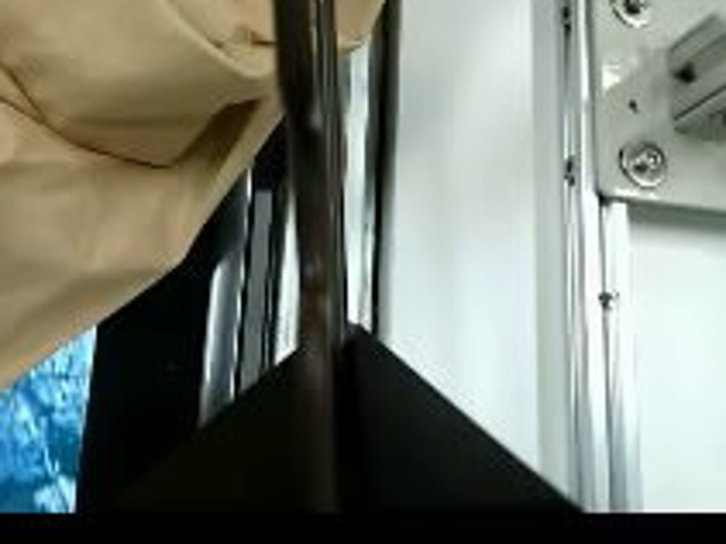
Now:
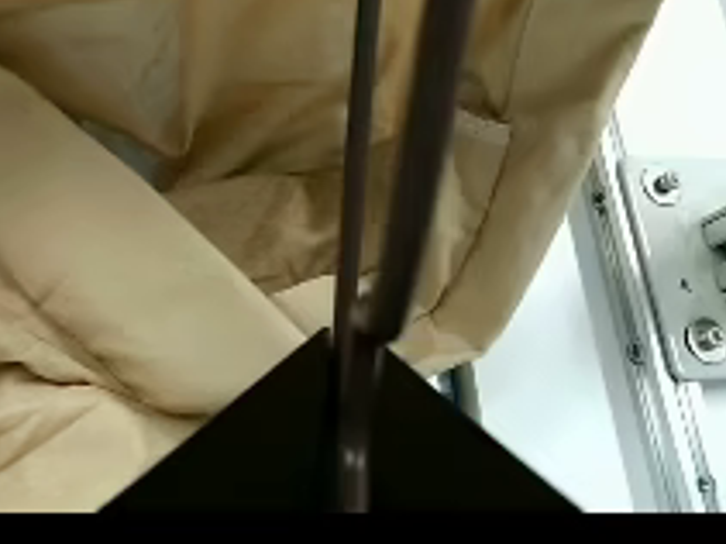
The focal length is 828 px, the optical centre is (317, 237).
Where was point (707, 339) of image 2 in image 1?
[643, 162]
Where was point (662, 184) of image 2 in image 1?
[632, 3]
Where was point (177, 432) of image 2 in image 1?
[63, 152]
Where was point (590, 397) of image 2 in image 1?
[513, 207]
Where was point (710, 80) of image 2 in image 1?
out of view
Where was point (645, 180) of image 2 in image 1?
out of view
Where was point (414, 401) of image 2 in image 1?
on the gripper
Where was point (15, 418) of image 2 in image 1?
out of view
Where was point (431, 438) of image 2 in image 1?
on the gripper
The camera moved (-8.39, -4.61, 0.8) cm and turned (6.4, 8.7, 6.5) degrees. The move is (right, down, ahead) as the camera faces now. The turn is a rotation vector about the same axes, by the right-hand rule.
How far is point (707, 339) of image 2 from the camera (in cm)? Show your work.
Same point in image 1: (643, 162)
Lens distortion: small
With the camera's turn undone = (643, 162) rotated by (-6.4, -8.7, -6.5) degrees = (499, 228)
Shift in x = 499 - 707 = -208 px
Pixels from centre = 499 - 317 = 182 px
Depth = (focal length * move right - pixels from centre * move ahead) / shift = (828 * (-8.39) - 182 * 0.8) / (-208) = (-6946.92 - 145.6) / (-208) = -7092.52 / (-208) = 34.1 cm
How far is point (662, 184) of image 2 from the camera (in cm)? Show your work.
Same point in image 1: (632, 3)
Lens distortion: small
With the camera's turn undone = (632, 3) rotated by (-6.4, -8.7, -6.5) degrees = (468, 83)
Shift in x = 468 - 662 = -194 px
Pixels from centre = 468 - 317 = 151 px
Depth = (focal length * move right - pixels from centre * move ahead) / shift = (828 * (-8.39) - 151 * 0.8) / (-194) = (-6946.92 - 120.8) / (-194) = -7067.72 / (-194) = 36.4 cm
